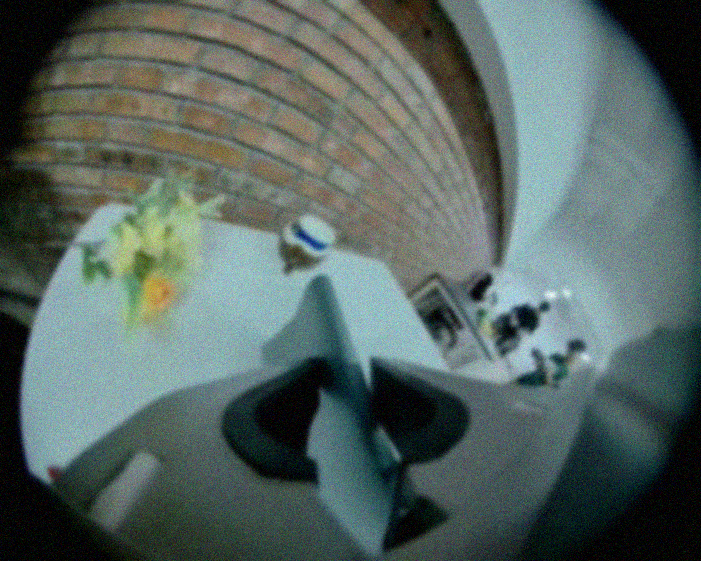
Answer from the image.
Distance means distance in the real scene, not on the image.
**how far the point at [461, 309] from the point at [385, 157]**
121.7 centimetres

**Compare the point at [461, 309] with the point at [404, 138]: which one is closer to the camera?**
the point at [404, 138]

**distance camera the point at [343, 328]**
10.7 centimetres

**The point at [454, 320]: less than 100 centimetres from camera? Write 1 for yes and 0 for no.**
0

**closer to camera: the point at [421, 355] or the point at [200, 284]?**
the point at [200, 284]

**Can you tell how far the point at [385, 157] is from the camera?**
40.8 centimetres

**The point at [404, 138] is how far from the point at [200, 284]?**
57.9 centimetres

